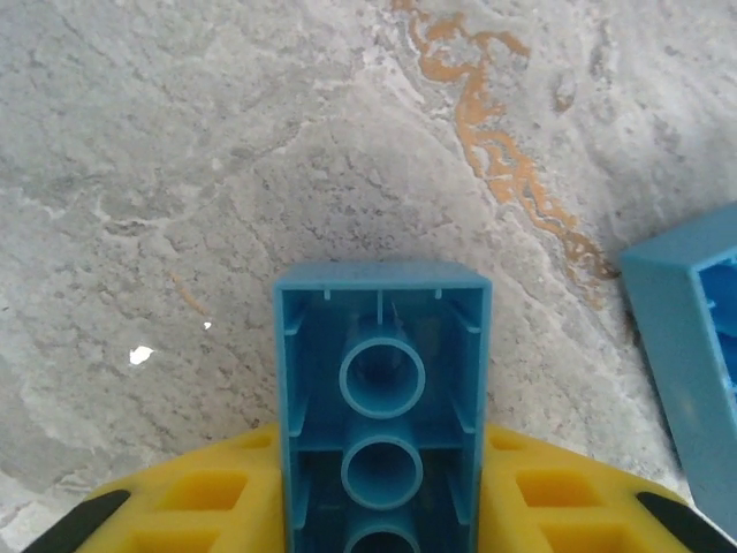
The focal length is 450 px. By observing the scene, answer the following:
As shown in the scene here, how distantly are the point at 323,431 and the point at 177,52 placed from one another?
73 millimetres

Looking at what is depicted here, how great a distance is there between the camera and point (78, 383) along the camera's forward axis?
0.088 m

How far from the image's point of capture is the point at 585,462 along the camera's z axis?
7.1cm

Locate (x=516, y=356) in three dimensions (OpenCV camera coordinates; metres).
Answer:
(0.030, 0.017, 0.096)

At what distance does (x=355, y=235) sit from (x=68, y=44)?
6.0 cm

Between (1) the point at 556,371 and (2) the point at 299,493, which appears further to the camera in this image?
(1) the point at 556,371

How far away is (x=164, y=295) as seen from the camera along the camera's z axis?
8.7 cm

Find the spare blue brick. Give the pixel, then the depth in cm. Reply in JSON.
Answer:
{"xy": [691, 369], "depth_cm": 8.2}

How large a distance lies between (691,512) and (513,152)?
2.54 inches

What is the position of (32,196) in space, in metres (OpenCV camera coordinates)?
(-0.062, -0.015, 0.082)

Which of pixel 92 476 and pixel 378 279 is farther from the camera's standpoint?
pixel 92 476

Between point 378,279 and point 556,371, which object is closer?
point 378,279

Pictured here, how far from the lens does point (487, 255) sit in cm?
9.2

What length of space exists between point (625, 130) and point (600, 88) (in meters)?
0.010

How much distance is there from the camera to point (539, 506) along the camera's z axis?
0.064 meters

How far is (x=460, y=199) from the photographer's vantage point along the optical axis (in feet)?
0.293

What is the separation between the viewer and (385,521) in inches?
2.94

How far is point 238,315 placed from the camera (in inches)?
3.50
